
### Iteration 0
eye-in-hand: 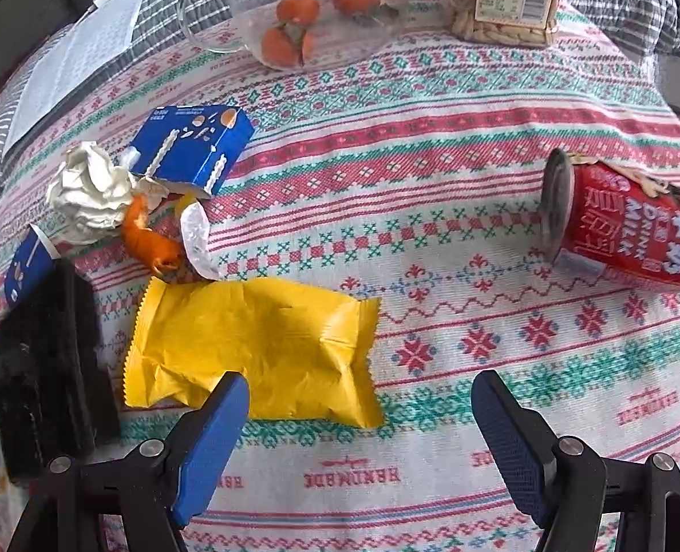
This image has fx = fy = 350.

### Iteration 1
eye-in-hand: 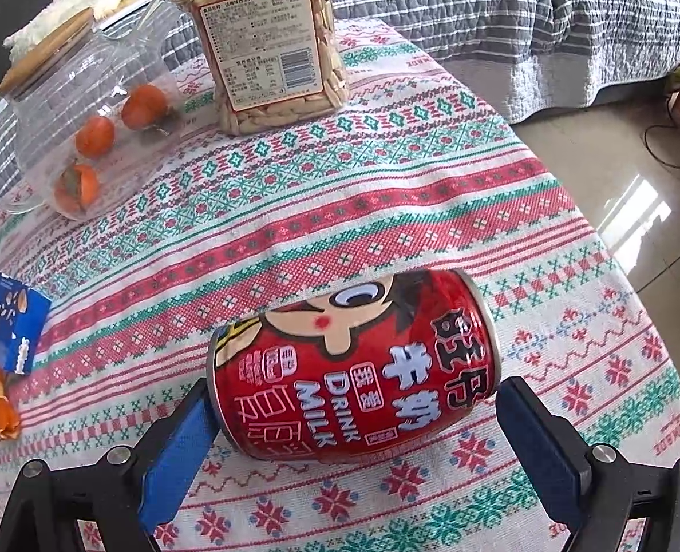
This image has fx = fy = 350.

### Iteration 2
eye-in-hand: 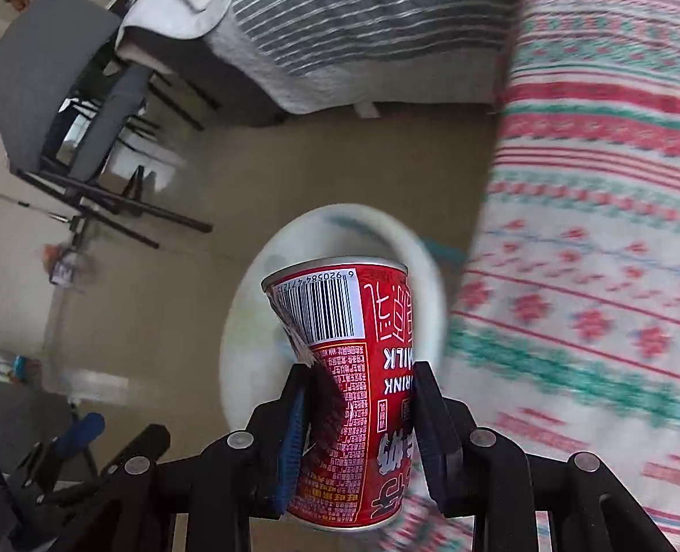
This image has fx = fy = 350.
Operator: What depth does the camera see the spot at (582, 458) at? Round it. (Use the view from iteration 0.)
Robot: Looks like 6cm.
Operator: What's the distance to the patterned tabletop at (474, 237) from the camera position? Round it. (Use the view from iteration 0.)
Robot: That's 16cm.
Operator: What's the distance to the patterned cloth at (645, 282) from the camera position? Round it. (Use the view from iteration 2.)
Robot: Roughly 10cm.
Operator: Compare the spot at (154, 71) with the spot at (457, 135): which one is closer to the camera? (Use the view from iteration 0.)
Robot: The spot at (457, 135).
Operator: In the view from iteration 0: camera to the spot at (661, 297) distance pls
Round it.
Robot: It's about 12cm away.
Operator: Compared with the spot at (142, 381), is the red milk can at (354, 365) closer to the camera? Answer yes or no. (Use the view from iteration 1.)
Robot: yes
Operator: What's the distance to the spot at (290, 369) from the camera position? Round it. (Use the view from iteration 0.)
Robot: Somewhere near 14cm.
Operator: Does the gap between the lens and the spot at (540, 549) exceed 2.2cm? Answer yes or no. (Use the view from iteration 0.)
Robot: yes
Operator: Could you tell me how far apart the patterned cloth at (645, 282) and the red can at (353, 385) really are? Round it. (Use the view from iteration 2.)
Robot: Roughly 12cm in a straight line.
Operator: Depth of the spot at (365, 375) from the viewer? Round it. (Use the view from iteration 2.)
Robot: The camera is 10cm from the spot at (365, 375).
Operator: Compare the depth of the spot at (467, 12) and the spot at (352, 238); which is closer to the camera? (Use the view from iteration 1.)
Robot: The spot at (352, 238) is in front.
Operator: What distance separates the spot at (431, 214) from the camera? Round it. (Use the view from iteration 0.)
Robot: Maybe 16cm.
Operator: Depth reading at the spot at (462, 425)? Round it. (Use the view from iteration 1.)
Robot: I'd say 12cm.
